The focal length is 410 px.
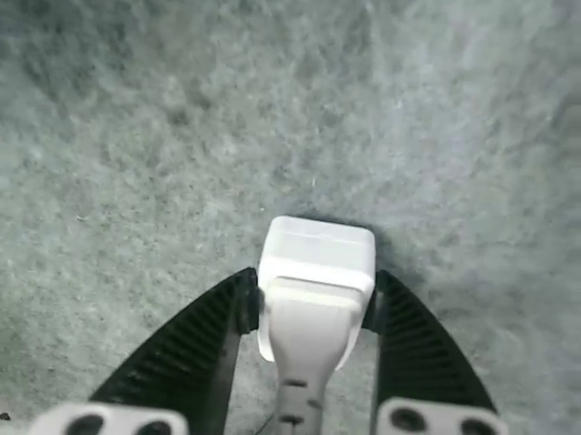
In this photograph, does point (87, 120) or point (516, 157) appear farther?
point (87, 120)

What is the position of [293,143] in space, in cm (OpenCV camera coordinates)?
(-0.1, -2.0, 11.2)

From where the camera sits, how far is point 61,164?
0.133m

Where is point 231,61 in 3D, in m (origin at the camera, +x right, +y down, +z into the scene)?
(-0.017, -0.039, 0.103)

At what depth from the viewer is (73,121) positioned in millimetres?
123

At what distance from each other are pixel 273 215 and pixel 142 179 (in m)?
0.043

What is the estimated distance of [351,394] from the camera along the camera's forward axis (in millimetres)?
167

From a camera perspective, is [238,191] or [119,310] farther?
[119,310]

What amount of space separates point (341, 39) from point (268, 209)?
0.174ft

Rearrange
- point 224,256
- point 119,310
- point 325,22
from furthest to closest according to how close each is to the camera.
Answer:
1. point 119,310
2. point 224,256
3. point 325,22

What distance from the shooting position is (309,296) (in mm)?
108

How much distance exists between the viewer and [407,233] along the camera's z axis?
120 mm

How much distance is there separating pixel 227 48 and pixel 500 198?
8.0 centimetres

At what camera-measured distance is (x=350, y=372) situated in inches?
6.25

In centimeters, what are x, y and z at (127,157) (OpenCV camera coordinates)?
(-5.3, -1.9, 12.6)

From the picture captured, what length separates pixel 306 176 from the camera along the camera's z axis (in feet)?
0.381

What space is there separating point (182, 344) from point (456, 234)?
3.09 inches

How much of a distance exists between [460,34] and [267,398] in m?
0.159

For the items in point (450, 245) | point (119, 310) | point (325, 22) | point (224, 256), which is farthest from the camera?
point (119, 310)

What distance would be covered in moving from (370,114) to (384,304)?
0.164 feet

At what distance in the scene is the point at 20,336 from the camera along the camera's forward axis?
198 mm

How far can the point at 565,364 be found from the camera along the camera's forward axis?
0.444ft

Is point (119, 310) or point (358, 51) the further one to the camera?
point (119, 310)
